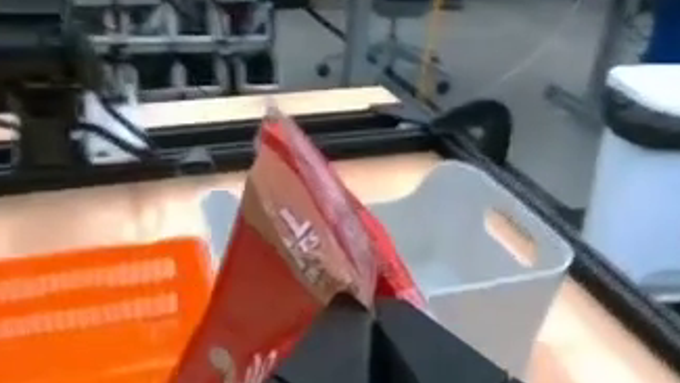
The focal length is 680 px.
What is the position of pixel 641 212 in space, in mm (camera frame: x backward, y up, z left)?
(-1647, -50, -713)

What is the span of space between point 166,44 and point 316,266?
2.040 meters

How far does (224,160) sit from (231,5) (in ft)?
5.318

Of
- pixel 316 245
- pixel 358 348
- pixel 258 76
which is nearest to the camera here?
pixel 358 348

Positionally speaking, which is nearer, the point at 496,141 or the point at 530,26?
the point at 496,141

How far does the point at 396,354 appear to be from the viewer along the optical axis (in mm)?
83

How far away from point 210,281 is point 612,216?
4.942 ft

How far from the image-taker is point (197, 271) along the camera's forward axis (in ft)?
1.322

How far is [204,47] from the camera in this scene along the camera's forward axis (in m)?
2.081

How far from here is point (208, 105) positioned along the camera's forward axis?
0.745 m

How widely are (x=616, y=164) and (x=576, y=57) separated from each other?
2.104m

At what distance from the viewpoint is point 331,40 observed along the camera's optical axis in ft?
11.358

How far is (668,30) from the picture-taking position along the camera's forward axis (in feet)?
9.225

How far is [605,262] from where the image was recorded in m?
0.486

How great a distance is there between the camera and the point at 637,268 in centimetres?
171.9

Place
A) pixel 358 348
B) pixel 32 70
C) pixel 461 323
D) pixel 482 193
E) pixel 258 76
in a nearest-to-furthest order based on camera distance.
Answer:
pixel 358 348, pixel 461 323, pixel 482 193, pixel 32 70, pixel 258 76

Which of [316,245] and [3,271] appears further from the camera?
[3,271]

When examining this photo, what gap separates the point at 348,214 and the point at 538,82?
338.0 cm

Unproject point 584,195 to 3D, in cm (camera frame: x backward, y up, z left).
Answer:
(-232.6, -1.5, -82.0)

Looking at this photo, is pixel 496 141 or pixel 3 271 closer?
pixel 3 271

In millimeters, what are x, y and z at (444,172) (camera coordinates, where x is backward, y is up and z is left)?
(-472, 13, -71)

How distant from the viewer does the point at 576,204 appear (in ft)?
7.469

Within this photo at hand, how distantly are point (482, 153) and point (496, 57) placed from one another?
9.955ft
